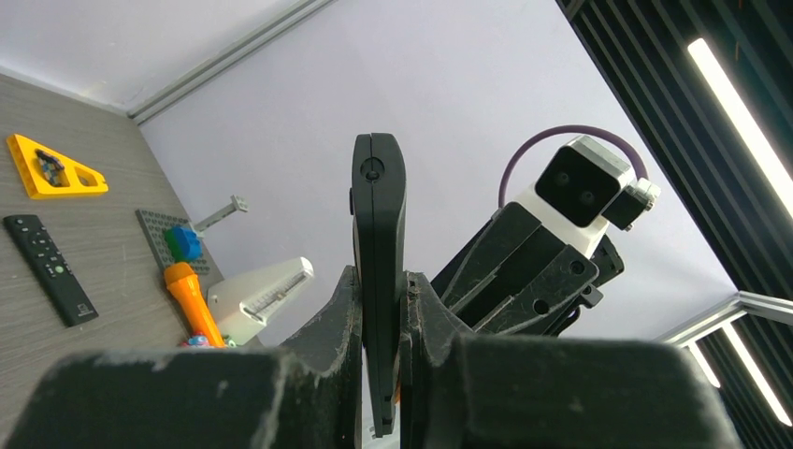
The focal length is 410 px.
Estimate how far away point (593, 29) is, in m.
2.689
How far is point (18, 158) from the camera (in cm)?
53.7
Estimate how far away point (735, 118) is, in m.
2.008
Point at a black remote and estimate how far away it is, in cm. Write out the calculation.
Pixel: (28, 233)
Edges: (17, 215), (83, 321)
Span in pixels = √((83 - 17)² + (321 - 215)²) = 125 px
Physical span ≈ 15.1 cm
Distance from the camera = focal length · physical span / span in pixels = 410 · 15.1 / 125 = 49.5 cm
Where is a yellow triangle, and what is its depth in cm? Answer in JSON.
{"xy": [83, 181], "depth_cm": 62.3}
